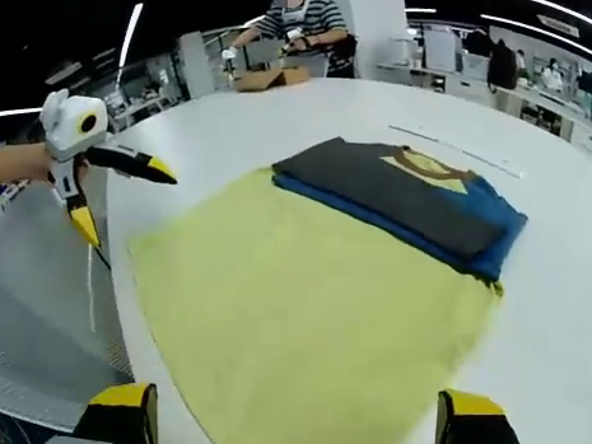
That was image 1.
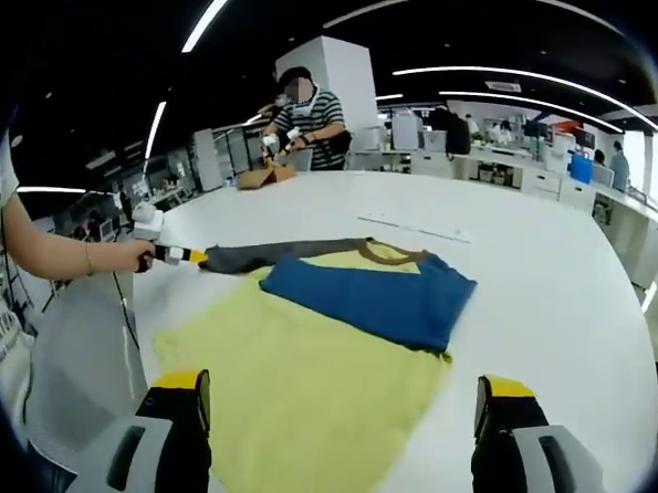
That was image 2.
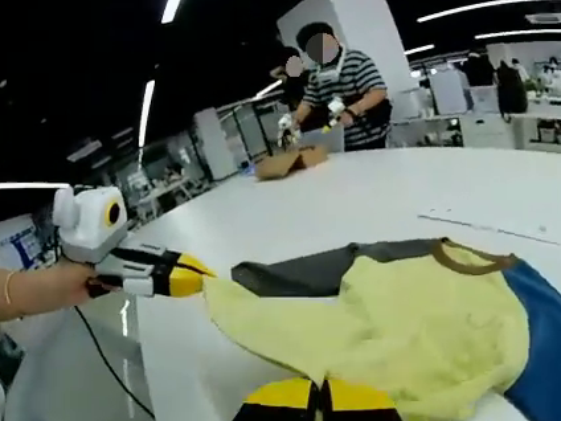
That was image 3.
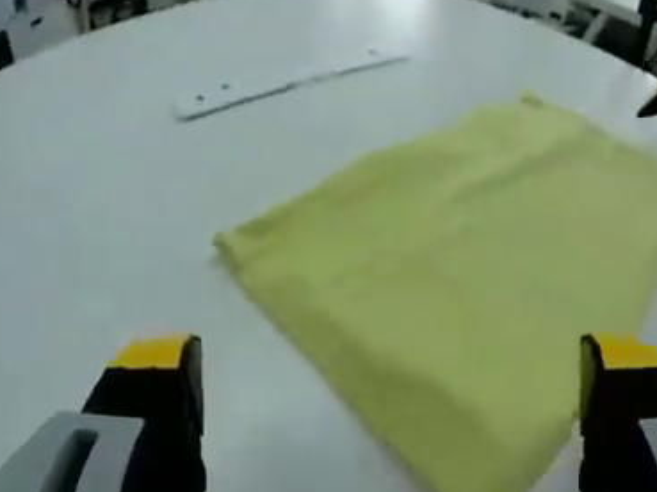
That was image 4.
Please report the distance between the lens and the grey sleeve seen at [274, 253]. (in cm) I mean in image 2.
47.9cm
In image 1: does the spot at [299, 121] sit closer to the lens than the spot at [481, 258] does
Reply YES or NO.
NO
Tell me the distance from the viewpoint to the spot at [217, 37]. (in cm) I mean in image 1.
459.2cm
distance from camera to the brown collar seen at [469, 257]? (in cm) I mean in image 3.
33.1cm
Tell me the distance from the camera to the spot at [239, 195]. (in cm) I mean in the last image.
26.6cm
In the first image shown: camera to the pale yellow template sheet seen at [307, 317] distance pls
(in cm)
19.3cm
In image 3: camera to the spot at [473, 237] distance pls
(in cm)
37.8cm
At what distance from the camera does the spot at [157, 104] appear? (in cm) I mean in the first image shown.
450.7cm
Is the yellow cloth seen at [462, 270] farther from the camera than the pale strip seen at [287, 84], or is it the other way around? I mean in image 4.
the pale strip
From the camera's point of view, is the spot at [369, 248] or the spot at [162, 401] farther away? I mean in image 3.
the spot at [369, 248]
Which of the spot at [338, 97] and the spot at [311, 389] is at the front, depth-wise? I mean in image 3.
the spot at [311, 389]
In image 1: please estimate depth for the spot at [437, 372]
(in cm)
13.8cm
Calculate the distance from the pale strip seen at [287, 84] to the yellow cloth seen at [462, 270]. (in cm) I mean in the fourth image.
28.2cm
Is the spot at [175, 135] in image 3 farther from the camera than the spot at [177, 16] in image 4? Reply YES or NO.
YES
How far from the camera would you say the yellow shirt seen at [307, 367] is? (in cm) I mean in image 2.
22.4cm
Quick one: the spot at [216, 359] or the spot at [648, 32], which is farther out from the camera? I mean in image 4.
the spot at [648, 32]
